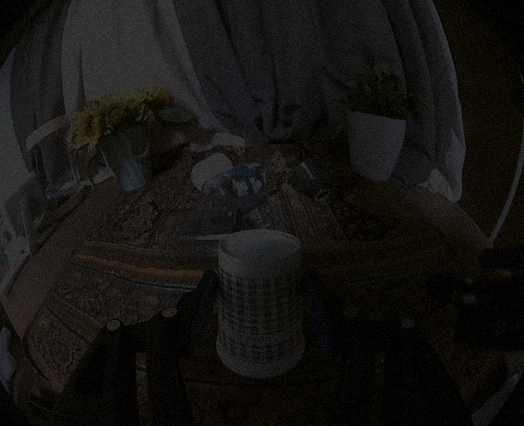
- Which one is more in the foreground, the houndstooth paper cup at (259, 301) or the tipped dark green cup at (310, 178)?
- the houndstooth paper cup
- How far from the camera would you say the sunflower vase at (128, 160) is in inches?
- ~15.7 inches
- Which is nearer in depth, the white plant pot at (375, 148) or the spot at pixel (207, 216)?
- the spot at pixel (207, 216)
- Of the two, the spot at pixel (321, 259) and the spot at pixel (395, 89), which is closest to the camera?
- the spot at pixel (321, 259)
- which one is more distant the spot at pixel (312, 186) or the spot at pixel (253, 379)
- the spot at pixel (312, 186)
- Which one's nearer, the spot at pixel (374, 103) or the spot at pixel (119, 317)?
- the spot at pixel (119, 317)
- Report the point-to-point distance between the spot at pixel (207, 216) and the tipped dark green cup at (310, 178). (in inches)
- ~7.3 inches
